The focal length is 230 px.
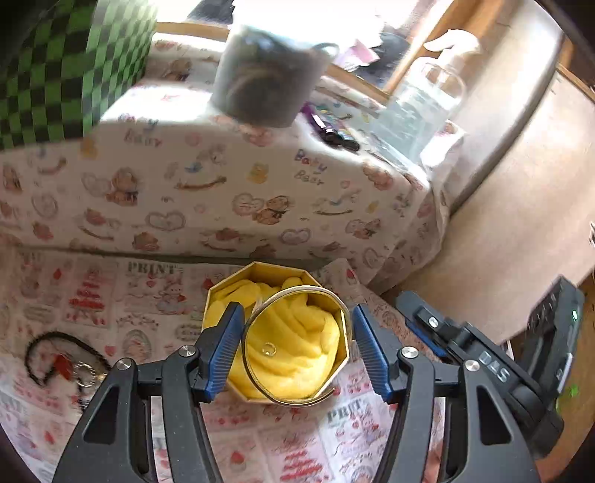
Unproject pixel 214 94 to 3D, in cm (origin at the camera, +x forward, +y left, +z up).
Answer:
(14.1, 6.4, 12.0)

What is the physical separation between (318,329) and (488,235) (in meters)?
0.26

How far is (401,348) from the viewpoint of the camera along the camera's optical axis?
0.249ft

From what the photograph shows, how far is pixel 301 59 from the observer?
113 millimetres

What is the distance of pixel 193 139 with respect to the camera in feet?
0.41

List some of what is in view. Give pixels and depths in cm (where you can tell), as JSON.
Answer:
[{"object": "silver open bangle", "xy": [297, 345]}, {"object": "small ring", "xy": [268, 348]}, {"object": "dark mug", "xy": [268, 74], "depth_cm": 12.1}, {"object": "gold octagonal box", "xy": [277, 273], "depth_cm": 21.1}, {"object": "green checkered box", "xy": [67, 67]}]

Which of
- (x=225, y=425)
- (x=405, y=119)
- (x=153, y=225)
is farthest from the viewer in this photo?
(x=405, y=119)

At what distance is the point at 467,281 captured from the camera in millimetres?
257

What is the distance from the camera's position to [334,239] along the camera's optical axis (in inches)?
10.59

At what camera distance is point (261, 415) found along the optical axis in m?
0.15

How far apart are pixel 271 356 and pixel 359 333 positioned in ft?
0.34

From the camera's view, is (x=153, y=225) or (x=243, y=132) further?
(x=153, y=225)

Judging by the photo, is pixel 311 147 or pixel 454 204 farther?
pixel 454 204

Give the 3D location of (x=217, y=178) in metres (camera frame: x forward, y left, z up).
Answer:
(0.158, 0.059, 0.052)

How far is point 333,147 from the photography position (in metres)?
0.18

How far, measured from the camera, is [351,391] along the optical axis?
0.20 m

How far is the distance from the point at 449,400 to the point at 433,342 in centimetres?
7.8

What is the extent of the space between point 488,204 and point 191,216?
0.36 meters
